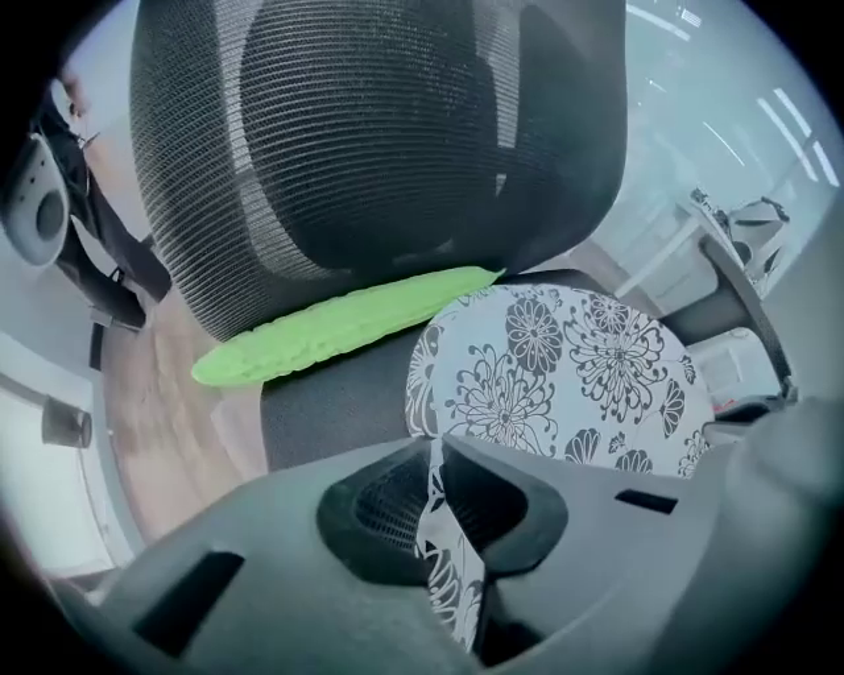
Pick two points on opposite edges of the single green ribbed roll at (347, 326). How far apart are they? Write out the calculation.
Actual size ≈ 4.7 cm
Edge pixels: (337, 297), (356, 349)
Size in pixels = sqrt((356 - 337)^2 + (349 - 297)^2) = 55 px
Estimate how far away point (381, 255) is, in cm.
15.1
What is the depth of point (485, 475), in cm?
7.2
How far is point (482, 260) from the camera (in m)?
0.22
